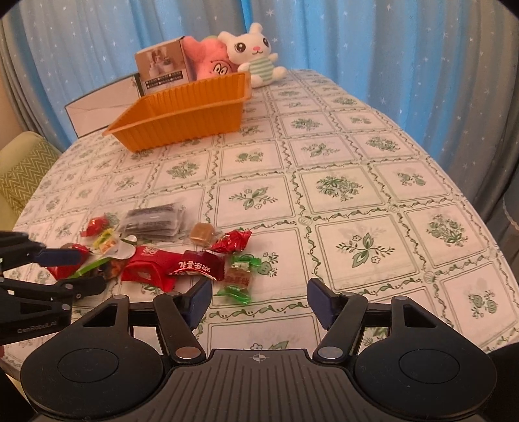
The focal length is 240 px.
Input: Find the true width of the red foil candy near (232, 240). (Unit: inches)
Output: 0.8 inches
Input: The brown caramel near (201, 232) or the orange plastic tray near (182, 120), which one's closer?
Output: The brown caramel
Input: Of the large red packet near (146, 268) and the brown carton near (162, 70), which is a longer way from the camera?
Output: The brown carton
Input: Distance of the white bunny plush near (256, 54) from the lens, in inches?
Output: 19.9 inches
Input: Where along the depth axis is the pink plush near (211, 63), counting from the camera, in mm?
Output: 539 millimetres
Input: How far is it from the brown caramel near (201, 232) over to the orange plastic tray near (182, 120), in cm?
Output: 22.6 centimetres
